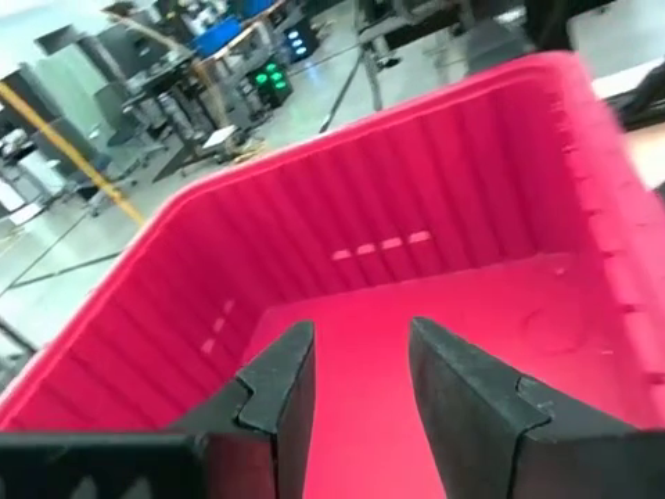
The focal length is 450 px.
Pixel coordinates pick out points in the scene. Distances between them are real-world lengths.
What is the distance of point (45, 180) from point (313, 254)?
6.024m

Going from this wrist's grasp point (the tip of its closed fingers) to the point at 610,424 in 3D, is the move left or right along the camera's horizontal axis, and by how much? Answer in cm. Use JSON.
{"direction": "right", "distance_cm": 2.9}

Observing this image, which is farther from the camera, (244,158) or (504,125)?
(244,158)

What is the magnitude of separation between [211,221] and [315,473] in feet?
0.967

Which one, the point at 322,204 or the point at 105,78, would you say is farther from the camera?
the point at 105,78

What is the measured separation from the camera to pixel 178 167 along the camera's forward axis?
15.190 feet

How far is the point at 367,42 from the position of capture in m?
1.091

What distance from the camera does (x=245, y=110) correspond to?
4544mm

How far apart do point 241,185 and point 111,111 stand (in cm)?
567.5

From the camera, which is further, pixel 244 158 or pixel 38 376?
pixel 244 158

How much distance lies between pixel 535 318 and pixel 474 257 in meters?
0.091

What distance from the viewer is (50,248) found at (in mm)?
4556

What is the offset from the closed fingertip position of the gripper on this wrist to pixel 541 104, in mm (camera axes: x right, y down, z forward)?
(154, -132, 241)

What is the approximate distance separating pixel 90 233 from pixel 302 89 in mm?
2631

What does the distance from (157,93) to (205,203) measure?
155.44 inches

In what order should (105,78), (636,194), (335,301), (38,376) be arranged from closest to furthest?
(636,194)
(38,376)
(335,301)
(105,78)

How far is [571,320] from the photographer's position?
394mm

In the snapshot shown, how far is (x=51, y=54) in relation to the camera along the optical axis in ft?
16.451

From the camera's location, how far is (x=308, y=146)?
448 millimetres

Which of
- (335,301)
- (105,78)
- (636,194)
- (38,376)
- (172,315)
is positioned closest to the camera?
(636,194)

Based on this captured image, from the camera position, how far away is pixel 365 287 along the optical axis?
546 mm

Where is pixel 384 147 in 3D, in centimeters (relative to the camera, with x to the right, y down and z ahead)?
(4.8, -9.5, 42.4)

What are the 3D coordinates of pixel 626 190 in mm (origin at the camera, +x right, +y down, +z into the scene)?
(132, -26, 205)

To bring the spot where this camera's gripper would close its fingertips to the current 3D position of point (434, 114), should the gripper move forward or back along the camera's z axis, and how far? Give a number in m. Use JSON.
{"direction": "forward", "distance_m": 0.284}

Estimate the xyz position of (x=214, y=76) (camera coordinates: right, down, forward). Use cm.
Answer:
(-115.0, -167.0, 430.9)

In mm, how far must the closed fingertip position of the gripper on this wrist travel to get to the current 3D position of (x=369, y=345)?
377

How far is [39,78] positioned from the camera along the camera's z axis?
15.087 feet
